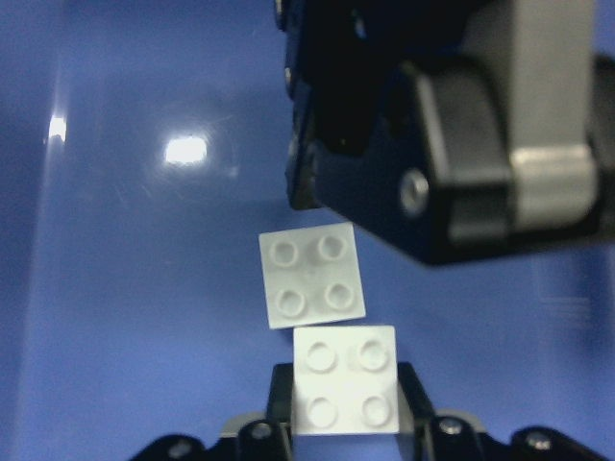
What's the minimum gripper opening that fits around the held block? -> 3 cm
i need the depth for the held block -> 14 cm
